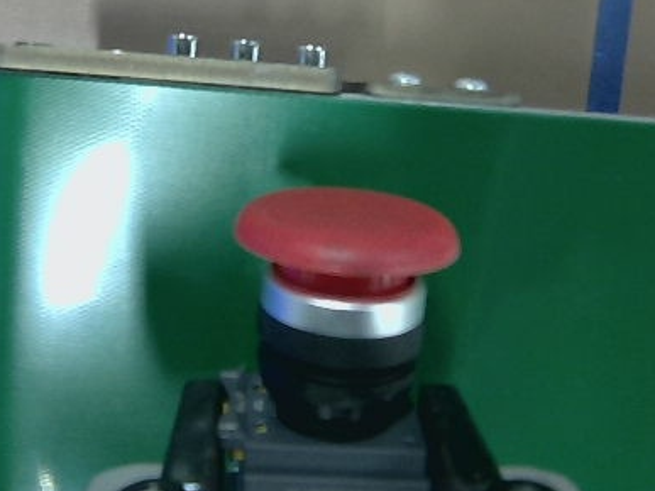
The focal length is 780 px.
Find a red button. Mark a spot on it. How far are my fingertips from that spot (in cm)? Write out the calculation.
Where the fingertips would meet: pixel (331, 428), depth: about 16.0 cm
Red button: pixel (335, 241), depth: about 13.4 cm
Ahead = object depth - fingertip depth = 13.4 - 16.0 = -2.6 cm
Right of the fingertips: about -0.1 cm
Down from the fingertips: about -4.1 cm
Total distance = sqrt(ahead^2 + right^2 + down^2) = sqrt((-2.6)^2 + (-0.1)^2 + (-4.1)^2) = 4.9 cm
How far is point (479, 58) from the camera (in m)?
0.24
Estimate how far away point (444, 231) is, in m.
0.14
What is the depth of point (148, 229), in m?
0.17
